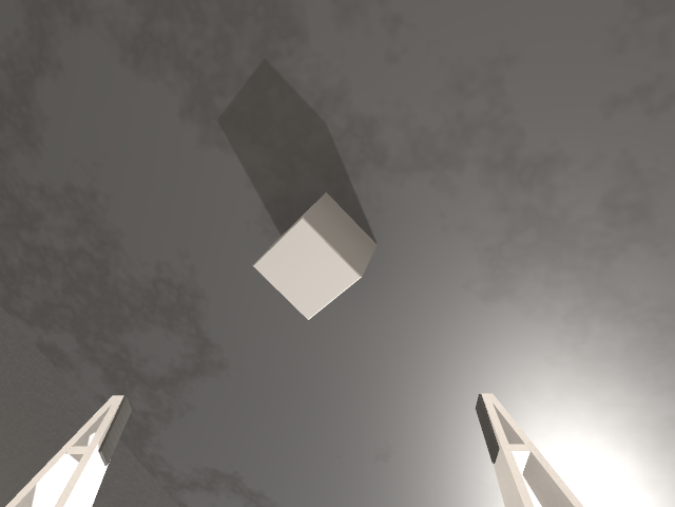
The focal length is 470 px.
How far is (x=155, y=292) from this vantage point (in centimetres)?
35.3

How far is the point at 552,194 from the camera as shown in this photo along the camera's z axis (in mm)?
250

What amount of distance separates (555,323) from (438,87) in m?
0.154

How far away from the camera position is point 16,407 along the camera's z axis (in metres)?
1.599

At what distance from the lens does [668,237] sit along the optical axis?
0.243m

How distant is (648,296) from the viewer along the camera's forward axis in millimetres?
258

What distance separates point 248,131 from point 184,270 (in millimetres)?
118

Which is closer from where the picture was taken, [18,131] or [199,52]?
[199,52]

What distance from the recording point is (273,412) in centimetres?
37.2

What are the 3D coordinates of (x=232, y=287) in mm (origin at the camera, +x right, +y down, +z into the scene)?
(-75, 24, 332)

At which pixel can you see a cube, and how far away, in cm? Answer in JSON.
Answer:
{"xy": [317, 257], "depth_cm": 25.1}

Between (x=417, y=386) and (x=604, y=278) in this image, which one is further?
(x=417, y=386)

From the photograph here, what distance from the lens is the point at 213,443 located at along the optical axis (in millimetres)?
406

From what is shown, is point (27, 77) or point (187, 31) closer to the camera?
point (187, 31)

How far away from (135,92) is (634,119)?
0.279m

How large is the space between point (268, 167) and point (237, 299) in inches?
4.03

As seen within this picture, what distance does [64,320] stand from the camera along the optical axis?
15.47 inches

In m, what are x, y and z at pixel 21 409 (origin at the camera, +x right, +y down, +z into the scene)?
(-1.079, 0.531, 1.596)
